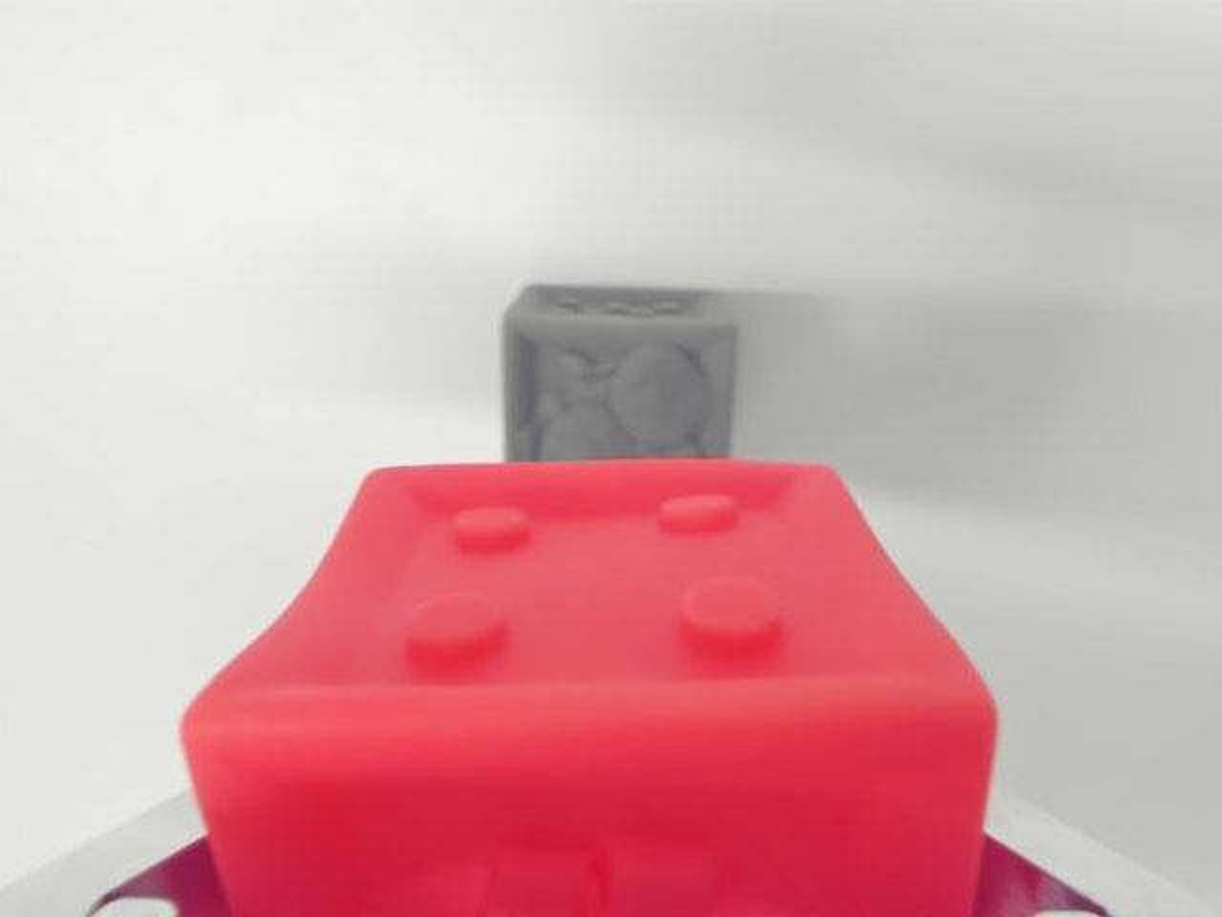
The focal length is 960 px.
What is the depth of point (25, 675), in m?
0.306
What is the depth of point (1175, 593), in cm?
29.4
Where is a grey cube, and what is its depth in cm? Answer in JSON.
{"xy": [617, 373], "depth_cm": 22.6}
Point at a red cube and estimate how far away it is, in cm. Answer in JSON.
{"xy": [537, 778], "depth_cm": 6.8}
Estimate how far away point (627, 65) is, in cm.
25.4
